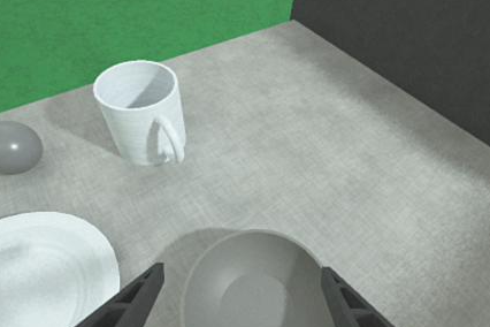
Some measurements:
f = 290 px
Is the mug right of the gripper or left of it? left
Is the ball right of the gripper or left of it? left
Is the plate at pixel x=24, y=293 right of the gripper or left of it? left
